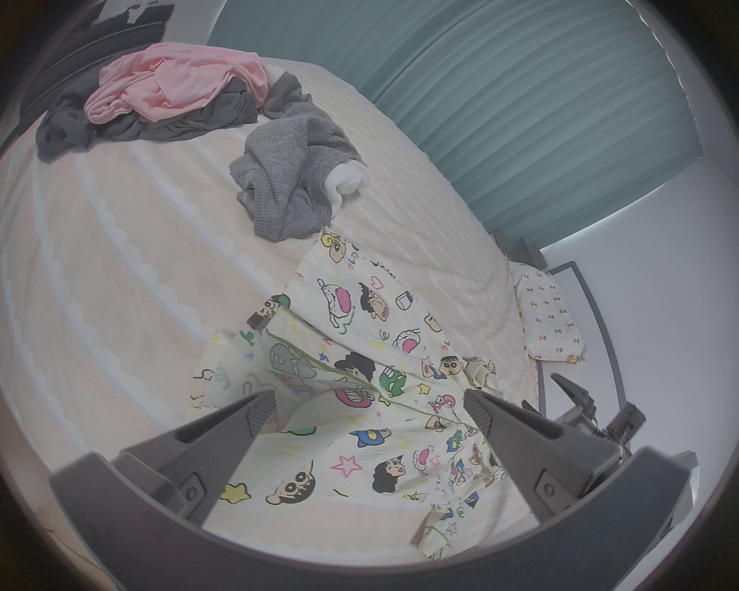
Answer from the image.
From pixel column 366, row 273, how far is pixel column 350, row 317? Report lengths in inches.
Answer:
It comes to 3.5 in.
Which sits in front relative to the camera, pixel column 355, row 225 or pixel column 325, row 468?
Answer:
The nearer one is pixel column 325, row 468.
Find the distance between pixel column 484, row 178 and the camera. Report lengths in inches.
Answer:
Depth: 44.9 in.
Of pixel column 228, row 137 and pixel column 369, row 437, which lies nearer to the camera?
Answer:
Pixel column 369, row 437 is closer to the camera.
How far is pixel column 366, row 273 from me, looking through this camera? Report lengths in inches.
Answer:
I'd say 11.1 in.
